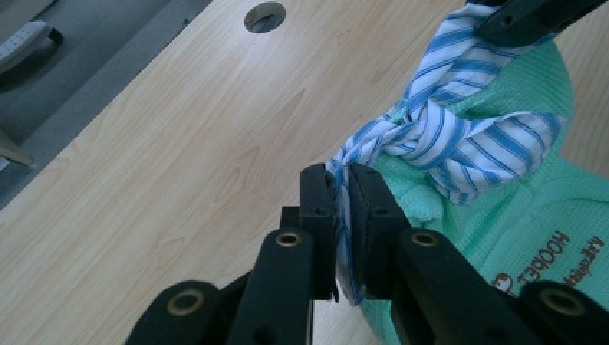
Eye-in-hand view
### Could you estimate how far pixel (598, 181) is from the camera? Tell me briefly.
The distance between the lens and pixel (598, 181) is 19.7cm.

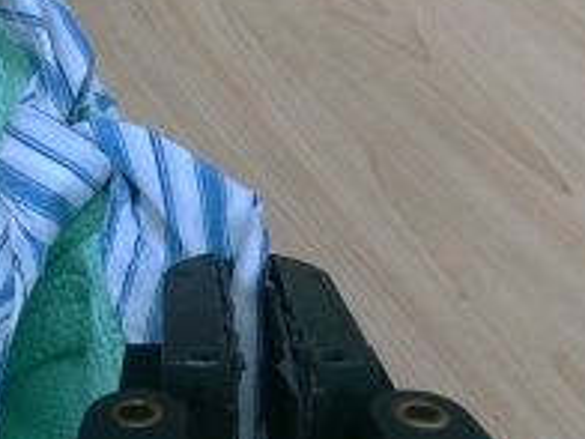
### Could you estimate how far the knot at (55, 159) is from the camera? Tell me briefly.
The distance between the lens and the knot at (55, 159) is 9.3cm.

